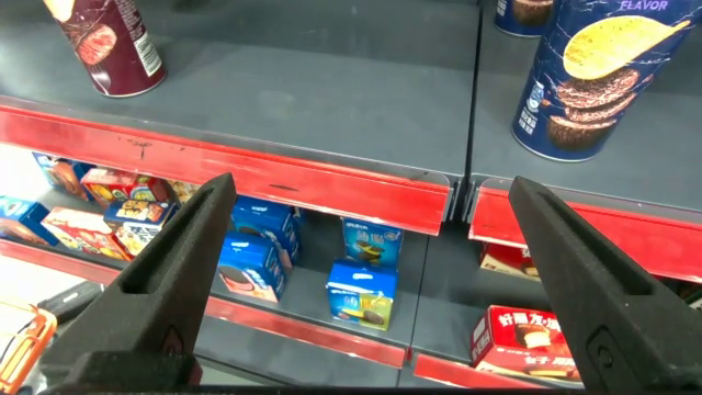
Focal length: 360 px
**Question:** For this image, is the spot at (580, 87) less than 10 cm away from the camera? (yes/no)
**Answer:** no

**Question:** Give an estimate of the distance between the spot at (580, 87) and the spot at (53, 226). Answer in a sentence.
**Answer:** distance from the spot at (580, 87) to the spot at (53, 226) is roughly 72.8 cm

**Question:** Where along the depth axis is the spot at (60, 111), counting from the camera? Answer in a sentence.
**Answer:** Looking through the camera, the spot at (60, 111) is about 33.2 cm away.

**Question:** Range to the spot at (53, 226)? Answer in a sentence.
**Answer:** From where the picture was taken, the spot at (53, 226) is about 57.6 cm away.

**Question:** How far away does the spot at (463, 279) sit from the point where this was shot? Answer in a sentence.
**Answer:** The image puts the spot at (463, 279) at a depth of 60.1 cm.

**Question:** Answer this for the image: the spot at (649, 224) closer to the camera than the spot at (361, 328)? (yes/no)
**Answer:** yes

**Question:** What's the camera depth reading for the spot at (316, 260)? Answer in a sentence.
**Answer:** The spot at (316, 260) sits 61.1 cm from the camera.

